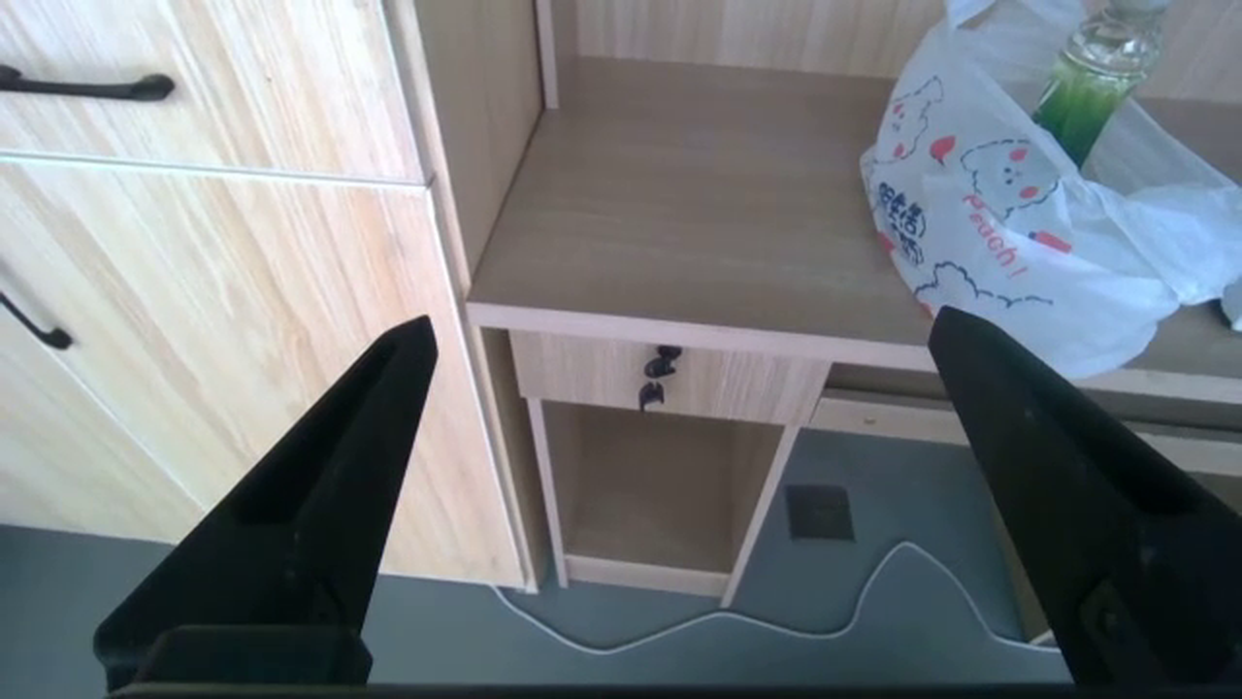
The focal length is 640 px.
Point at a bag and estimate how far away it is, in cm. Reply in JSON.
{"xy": [1072, 255], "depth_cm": 43.5}
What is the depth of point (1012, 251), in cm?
45.2
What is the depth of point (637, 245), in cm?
58.2
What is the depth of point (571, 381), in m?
0.624
